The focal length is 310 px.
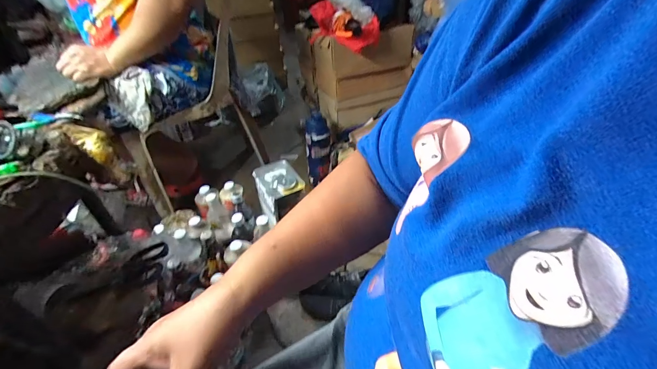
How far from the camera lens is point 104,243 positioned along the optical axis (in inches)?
23.99

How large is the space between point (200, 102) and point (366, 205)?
2.556ft

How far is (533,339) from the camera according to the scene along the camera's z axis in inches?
4.65

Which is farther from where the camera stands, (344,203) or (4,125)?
(4,125)

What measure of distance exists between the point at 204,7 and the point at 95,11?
2.870 feet

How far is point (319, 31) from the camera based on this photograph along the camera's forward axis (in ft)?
3.56

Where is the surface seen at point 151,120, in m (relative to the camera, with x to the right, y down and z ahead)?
(-0.455, -0.163, 0.785)

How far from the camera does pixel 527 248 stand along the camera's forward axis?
5.19 inches

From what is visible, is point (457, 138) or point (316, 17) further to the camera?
point (316, 17)

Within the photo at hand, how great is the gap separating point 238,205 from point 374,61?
67.7 cm

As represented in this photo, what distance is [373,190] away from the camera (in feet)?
1.00

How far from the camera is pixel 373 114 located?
3.802ft

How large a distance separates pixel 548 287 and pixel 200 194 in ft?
3.22

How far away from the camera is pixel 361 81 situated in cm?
107.2

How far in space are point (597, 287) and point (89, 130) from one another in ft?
1.95

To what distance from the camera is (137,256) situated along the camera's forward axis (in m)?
0.52

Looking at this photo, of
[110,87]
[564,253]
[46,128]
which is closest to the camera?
[564,253]

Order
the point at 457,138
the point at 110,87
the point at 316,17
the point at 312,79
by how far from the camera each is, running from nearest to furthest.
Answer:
the point at 457,138, the point at 110,87, the point at 316,17, the point at 312,79

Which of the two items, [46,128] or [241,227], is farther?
[241,227]

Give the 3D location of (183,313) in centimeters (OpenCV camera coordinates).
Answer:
(-12.3, 10.9, 25.9)

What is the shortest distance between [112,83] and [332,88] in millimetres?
685

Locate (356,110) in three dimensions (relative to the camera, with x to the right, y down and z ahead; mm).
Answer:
(104, -272, 1123)

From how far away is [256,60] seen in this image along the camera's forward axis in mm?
1964
